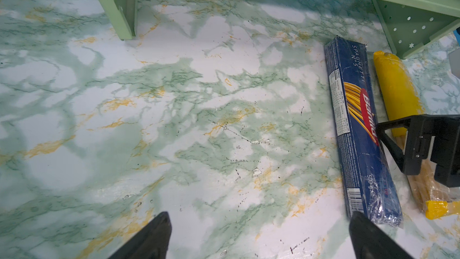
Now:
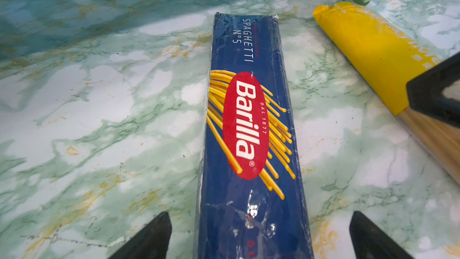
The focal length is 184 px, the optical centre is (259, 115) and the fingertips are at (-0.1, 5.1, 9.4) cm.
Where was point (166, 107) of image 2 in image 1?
[278, 77]
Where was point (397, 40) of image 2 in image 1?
[413, 96]
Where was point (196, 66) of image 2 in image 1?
[297, 55]
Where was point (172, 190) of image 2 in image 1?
[281, 128]
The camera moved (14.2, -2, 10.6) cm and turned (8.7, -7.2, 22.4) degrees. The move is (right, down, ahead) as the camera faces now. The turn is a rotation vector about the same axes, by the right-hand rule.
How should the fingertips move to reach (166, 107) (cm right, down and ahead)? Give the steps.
Match in image 1: (278, 77)
Lens distortion: small
With the camera's turn undone = (278, 77) rotated by (-8.7, 7.2, -22.4) degrees = (290, 96)
Parallax in x = 290 - 166 = 124 px
Pixels from centre = 290 - 259 = 31 px
Depth = (focal length · move right - pixels from centre · move ahead) / parallax = (184 · 14.2 - 31 · 10.6) / 124 = (2612.8 - 328.6) / 124 = 2284.2 / 124 = 18.4 cm
Right of the camera = (x - centre x) · depth / focal length = (166 - 259) · 18.4 / 184 = -9.3 cm
Down from the camera = (y - centre y) · depth / focal length = (107 - 115) · 18.4 / 184 = -0.8 cm
Offset = (right, down, depth) - fingertips = (-9.3, -0.8, 18.4) - (-0.1, 5.1, 9.4) = (-9.2, -5.9, 9.0) cm
Between the fingers? no
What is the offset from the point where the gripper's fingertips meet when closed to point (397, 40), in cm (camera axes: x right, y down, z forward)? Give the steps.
Match in image 1: (413, 96)
Lens distortion: small
With the camera's turn undone = (413, 96) rotated by (-8.7, 7.2, -22.4) degrees = (435, 56)
Parallax in x = 435 - 397 = 38 px
Pixels from centre = 435 - 259 = 176 px
Depth = (focal length · move right - pixels from centre · move ahead) / parallax = (184 · 14.2 - 176 · 10.6) / 38 = (2612.8 - 1865.6) / 38 = 747.2 / 38 = 19.7 cm
Right of the camera ≈ 14.7 cm
Down from the camera ≈ -7.5 cm
Offset = (right, down, depth) - fingertips = (14.7, -7.5, 19.7) - (-0.1, 5.1, 9.4) = (14.8, -12.6, 10.3) cm
Between the fingers? no
